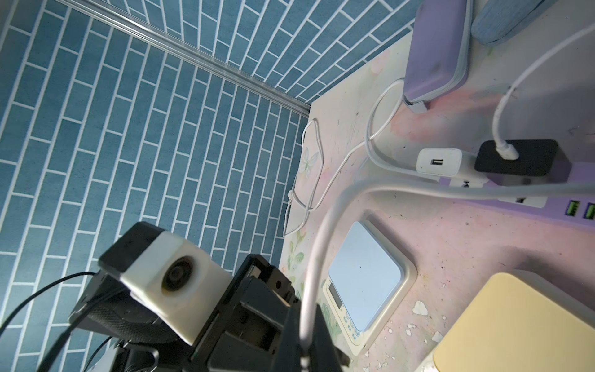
tool tip to the black charger at x=542, y=164 along axis: 9.2cm
tool tip to the white plug at x=449, y=163 along axis: 13.6cm
sideways and up-down gripper shift to the white plug at x=449, y=163: 14.6cm right and 2.0cm up
